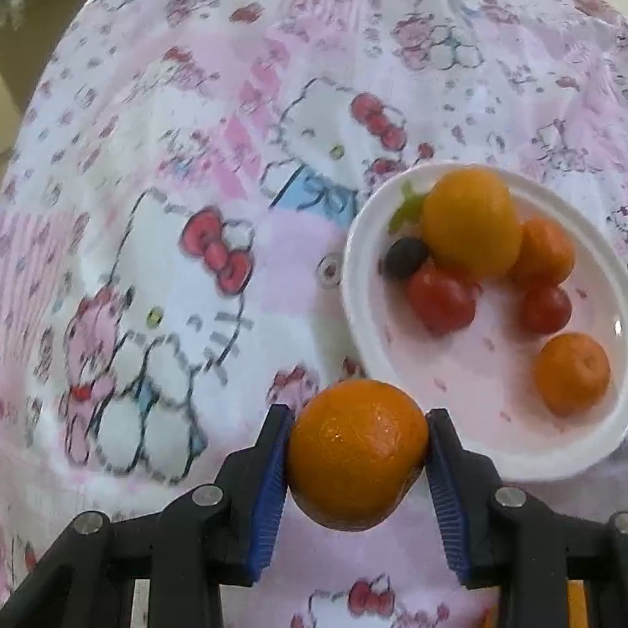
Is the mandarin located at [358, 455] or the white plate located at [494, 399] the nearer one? mandarin
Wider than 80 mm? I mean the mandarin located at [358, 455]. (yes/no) No.
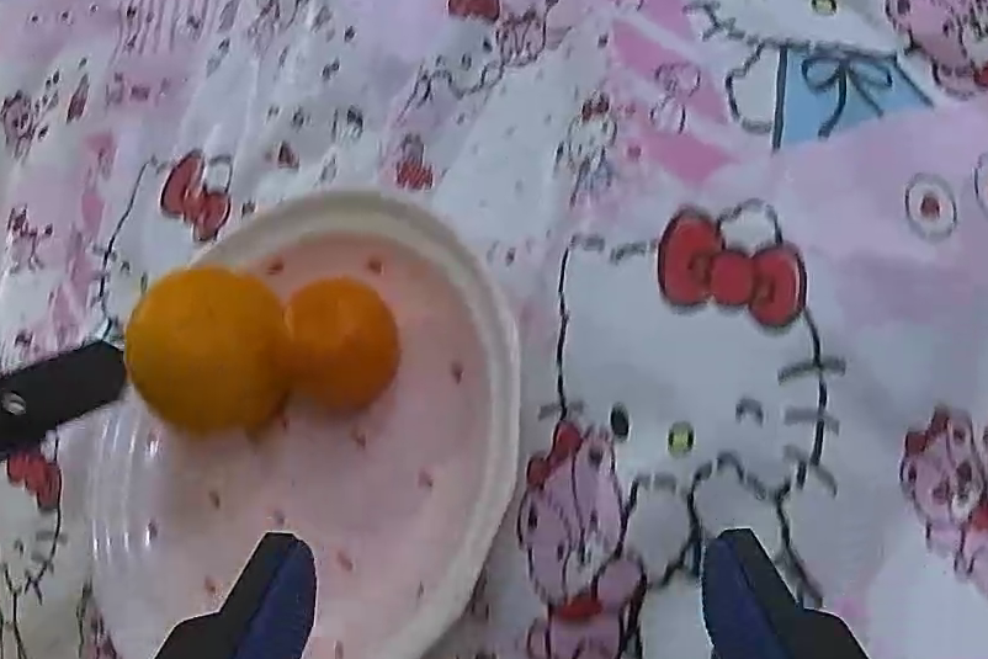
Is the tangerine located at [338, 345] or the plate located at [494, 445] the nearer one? plate
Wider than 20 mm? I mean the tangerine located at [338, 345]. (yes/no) Yes.
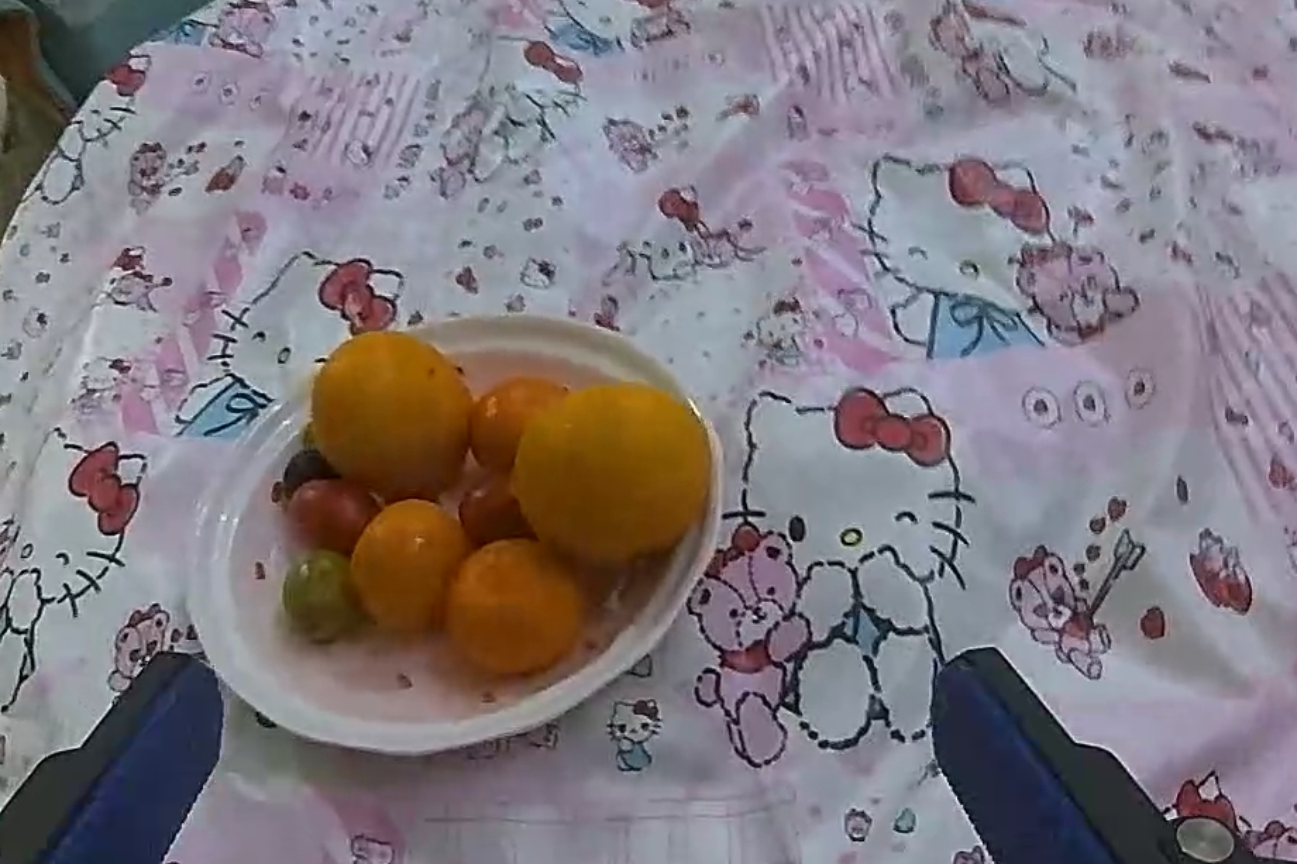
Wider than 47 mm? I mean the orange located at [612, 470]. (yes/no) Yes.
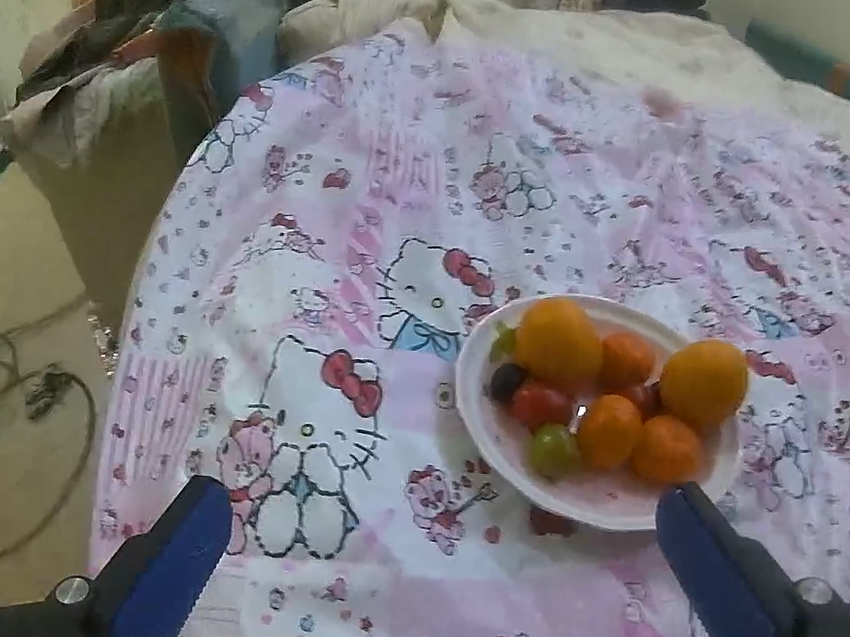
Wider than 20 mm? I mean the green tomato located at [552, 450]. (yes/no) Yes.
